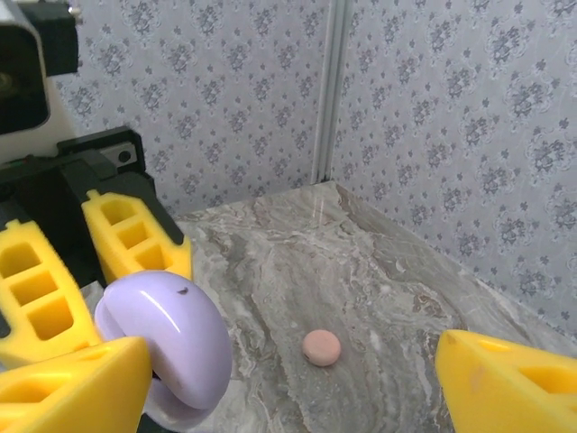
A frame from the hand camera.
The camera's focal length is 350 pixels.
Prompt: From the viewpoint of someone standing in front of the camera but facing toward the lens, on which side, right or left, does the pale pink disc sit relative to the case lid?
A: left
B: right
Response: A

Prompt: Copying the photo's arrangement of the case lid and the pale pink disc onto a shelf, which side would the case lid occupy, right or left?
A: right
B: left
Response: B

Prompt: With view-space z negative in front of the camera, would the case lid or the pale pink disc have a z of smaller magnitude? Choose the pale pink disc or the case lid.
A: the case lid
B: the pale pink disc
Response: A

